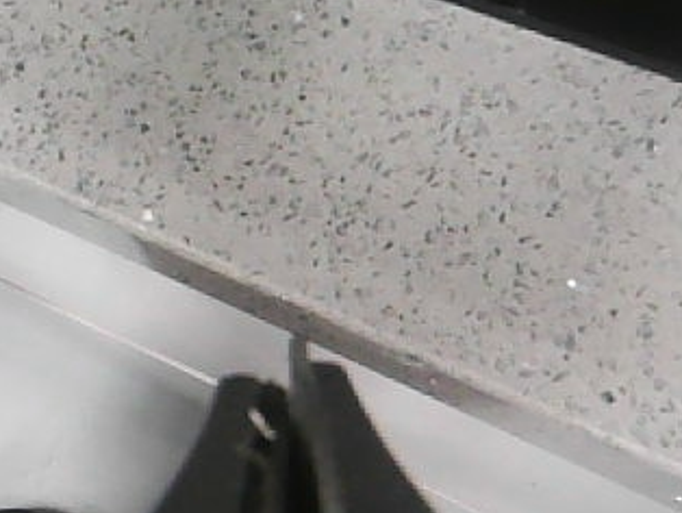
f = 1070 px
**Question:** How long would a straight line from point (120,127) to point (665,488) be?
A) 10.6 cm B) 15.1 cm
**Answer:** B) 15.1 cm

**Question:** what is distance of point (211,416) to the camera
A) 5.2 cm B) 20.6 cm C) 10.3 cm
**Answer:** C) 10.3 cm

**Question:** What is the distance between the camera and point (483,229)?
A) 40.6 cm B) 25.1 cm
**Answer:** B) 25.1 cm

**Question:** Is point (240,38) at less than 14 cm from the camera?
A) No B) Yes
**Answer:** A) No

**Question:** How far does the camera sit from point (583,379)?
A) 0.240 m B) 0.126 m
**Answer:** A) 0.240 m

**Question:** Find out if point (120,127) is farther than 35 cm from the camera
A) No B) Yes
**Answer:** A) No

